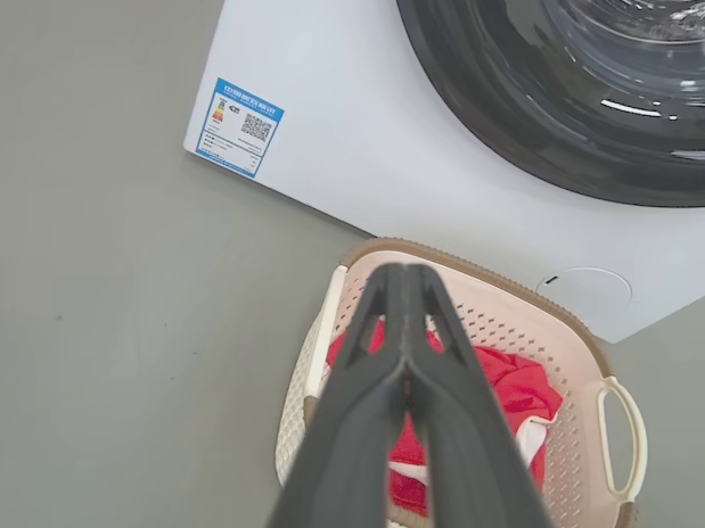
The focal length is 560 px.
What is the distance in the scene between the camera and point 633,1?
1.288 feet

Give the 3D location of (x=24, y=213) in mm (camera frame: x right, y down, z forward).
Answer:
(-295, -47, 530)

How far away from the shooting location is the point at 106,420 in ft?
1.554

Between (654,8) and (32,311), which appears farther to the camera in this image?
(32,311)

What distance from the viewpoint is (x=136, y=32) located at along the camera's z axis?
688mm

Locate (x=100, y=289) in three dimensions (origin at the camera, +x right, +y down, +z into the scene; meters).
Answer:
(-0.221, 0.021, 0.522)

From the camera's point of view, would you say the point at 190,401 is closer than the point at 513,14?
No

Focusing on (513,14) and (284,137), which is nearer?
(513,14)

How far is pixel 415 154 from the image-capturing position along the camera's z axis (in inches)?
21.03

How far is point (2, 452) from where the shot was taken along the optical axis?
0.438 m

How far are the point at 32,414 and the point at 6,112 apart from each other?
308mm

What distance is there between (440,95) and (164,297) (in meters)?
0.310

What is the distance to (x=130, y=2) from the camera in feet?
2.334

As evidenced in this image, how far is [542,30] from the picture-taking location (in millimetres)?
402

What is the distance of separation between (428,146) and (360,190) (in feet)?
0.331

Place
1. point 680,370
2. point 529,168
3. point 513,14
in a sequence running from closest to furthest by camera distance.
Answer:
1. point 513,14
2. point 529,168
3. point 680,370

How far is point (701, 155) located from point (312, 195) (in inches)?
15.12

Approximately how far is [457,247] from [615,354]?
10.89 inches

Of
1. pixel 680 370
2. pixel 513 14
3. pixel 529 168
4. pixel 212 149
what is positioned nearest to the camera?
pixel 513 14

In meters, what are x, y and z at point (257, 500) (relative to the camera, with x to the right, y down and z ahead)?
(-0.075, 0.190, 0.484)

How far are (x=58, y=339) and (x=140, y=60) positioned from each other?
352 millimetres

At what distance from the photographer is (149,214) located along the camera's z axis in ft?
1.889

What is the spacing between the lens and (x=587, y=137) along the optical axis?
45.0cm
